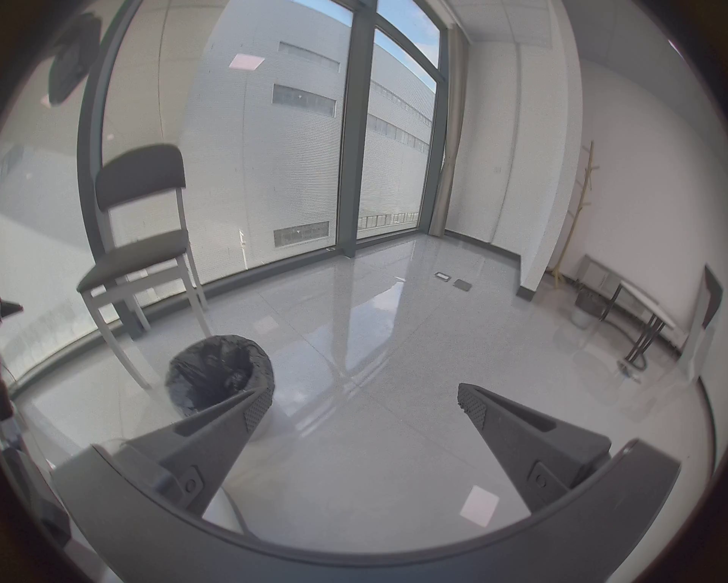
Q: Camera-wise, the spot at pixel (318, 202) or the spot at pixel (462, 321), which is closer?
a: the spot at pixel (462, 321)
b: the spot at pixel (318, 202)
A: a
Q: Range to the spot at pixel (323, 352)?
a: 28.8in
b: 8.5in
c: 15.6in
d: 53.2in
A: a
Q: in the picture how much farther away the spot at pixel (294, 226) is than the spot at pixel (472, 329)
a: 13.4in
b: 8.4in
A: a
Q: Can you tell if the spot at pixel (296, 190) is more than 30in away from the camera?
a: No
b: Yes
A: b
Q: Along the viewing direction, how far away is the spot at pixel (330, 131)?
a: 25.2in
b: 45.2in
A: b
Q: Next, the distance between the spot at pixel (296, 190) and the spot at pixel (462, 321).
a: 11.1in
b: 109.2in
c: 50.9in
d: 23.8in
A: c
